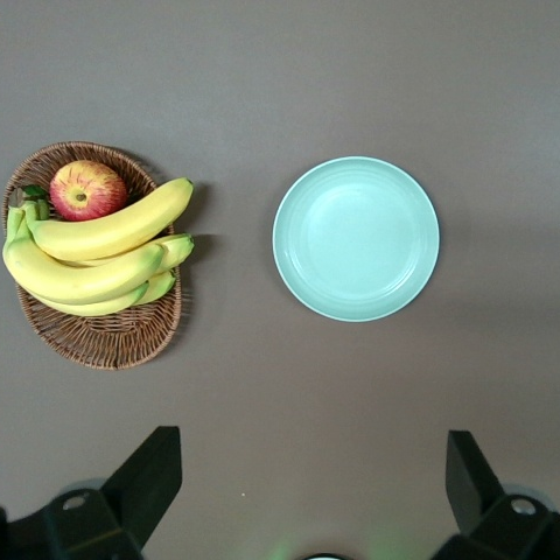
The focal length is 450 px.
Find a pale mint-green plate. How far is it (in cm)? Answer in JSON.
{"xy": [356, 236], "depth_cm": 56.2}
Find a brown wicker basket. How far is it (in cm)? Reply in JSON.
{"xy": [125, 338], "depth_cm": 59.1}
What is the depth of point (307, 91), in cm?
52.6
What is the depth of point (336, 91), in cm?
52.6
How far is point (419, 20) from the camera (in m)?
0.506
